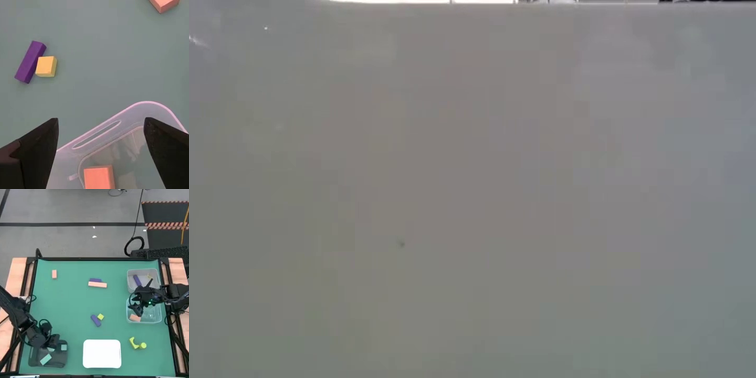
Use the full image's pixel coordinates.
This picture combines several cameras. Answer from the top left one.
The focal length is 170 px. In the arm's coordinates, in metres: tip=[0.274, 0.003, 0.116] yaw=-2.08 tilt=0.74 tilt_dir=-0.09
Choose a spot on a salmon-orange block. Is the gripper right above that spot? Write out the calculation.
Salmon-orange block: at (99, 177)
Going straight down, the gripper lands at: (126, 137)
Offset right in the image ~ -0.028 m
Offset up in the image ~ -0.046 m
Image right, in the arm's axes = (cos(yaw), sin(yaw)) = (cos(-2.08), sin(-2.08)) = (-0.487, -0.873)
Image up, in the arm's axes = (-sin(yaw), cos(yaw)) = (0.873, -0.487)
Move = offset right * image right + offset up * image up = -0.028 * (-0.487, -0.873) + (-0.046) * (0.873, -0.487) = (-0.027, 0.047) m
Goal = tip + move = (0.274, 0.003) + (-0.027, 0.047) = (0.247, 0.050) m
Distance to move = sqrt((-0.027)**2 + 0.047**2) = 0.054 m
Lined up (within 0.02 m)? 0.054 >= 0.02, so no
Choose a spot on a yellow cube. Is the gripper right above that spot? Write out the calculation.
Yellow cube: at (45, 66)
Going straight down, the gripper lands at: (126, 137)
Offset right in the image ~ -0.119 m
Offset up in the image ~ 0.115 m
Image right, in the arm's axes = (cos(yaw), sin(yaw)) = (cos(-2.08), sin(-2.08)) = (-0.487, -0.873)
Image up, in the arm's axes = (-sin(yaw), cos(yaw)) = (0.873, -0.487)
Move = offset right * image right + offset up * image up = -0.119 * (-0.487, -0.873) + 0.115 * (0.873, -0.487) = (0.158, 0.048) m
Goal = tip + move = (0.274, 0.003) + (0.158, 0.048) = (0.432, 0.051) m
Distance to move = sqrt(0.158**2 + 0.048**2) = 0.165 m
Lined up (within 0.02 m)? 0.165 >= 0.02, so no
